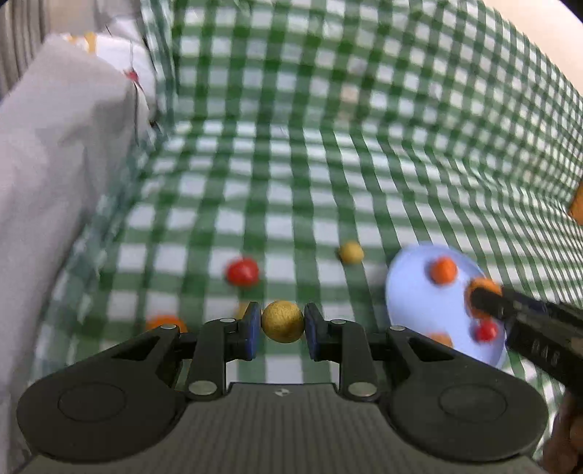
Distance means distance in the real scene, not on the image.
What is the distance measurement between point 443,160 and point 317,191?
35.7 cm

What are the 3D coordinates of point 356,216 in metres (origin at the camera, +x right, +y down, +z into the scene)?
(0.101, -0.038, 0.370)

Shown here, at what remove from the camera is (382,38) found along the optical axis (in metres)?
0.365

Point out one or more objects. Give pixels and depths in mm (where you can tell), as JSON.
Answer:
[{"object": "small red fruit", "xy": [486, 331], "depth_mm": 258}, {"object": "checked cloth", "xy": [328, 127], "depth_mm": 493}, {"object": "white cloth-covered bulk", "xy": [54, 146]}, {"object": "yellow-gold round fruit", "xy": [283, 320], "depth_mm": 137}, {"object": "yellow fruit", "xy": [351, 252], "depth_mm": 317}, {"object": "orange fruit", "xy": [160, 322]}]

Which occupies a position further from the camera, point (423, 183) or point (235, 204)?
point (423, 183)

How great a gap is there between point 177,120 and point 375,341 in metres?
0.457

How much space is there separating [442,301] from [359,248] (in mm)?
134

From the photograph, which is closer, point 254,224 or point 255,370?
point 255,370

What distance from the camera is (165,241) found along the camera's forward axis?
288mm

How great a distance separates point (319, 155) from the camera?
440mm

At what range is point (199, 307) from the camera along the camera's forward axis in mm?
253

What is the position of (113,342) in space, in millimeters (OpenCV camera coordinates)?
(-160, 93, 206)

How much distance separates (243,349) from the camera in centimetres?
9.9

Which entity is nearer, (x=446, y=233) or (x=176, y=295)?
(x=176, y=295)

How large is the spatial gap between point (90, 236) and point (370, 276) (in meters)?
0.328

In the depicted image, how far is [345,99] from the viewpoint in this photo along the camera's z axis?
17.93 inches

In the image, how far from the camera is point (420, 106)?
45.9 centimetres

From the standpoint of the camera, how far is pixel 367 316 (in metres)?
0.281
